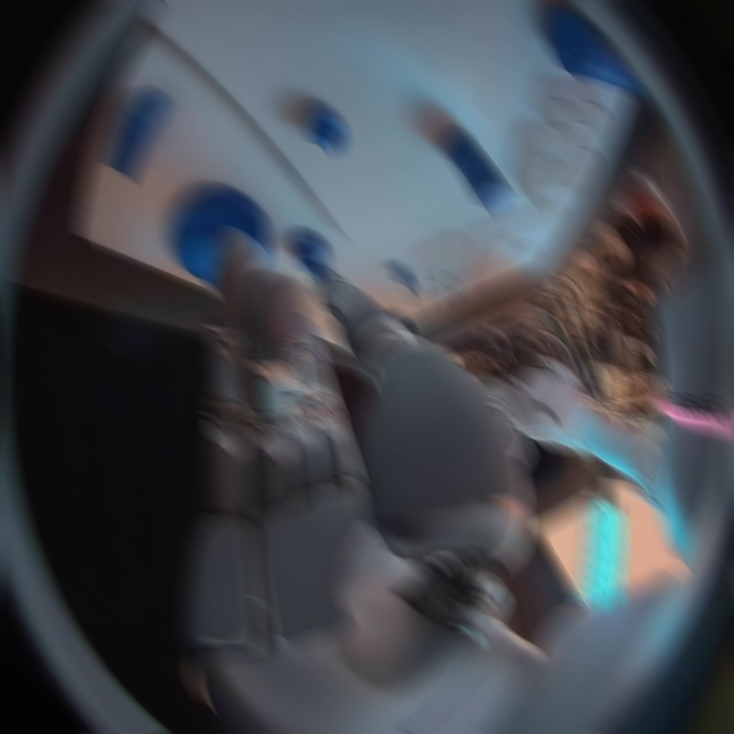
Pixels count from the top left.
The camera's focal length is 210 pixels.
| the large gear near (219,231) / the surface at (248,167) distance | 3.0 centimeters |
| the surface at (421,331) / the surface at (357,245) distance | 26.9 centimeters |
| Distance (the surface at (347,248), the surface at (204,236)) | 10.4 centimeters |
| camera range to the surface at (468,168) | 7.4 centimeters |
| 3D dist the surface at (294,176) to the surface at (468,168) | 8.9 centimeters |
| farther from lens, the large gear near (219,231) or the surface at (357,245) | the surface at (357,245) |
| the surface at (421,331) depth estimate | 39.2 centimeters |
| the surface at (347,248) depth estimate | 15.4 centimeters |
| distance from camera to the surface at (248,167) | 7.6 centimeters |
